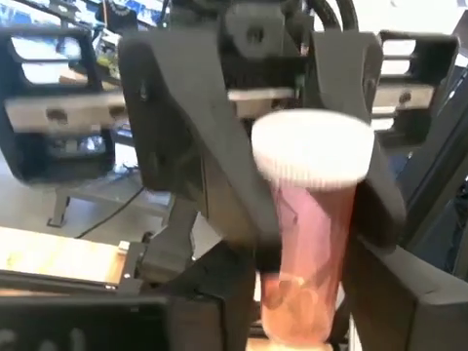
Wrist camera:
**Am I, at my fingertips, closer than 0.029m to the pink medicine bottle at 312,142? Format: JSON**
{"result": false}

